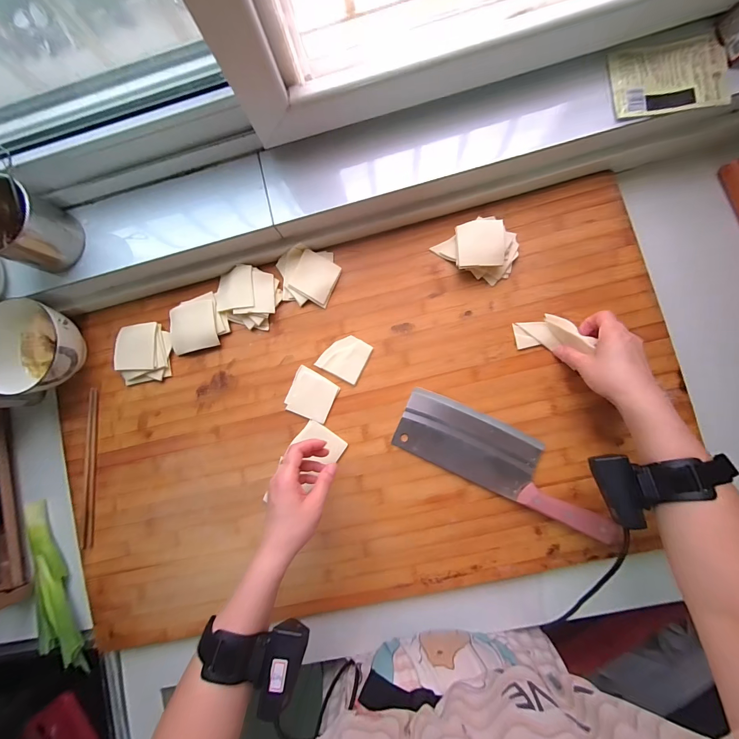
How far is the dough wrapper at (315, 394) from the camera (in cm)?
46.5
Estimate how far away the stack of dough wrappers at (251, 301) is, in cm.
47.7
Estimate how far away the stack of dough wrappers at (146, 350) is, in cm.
48.6
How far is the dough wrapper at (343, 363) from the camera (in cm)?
46.5
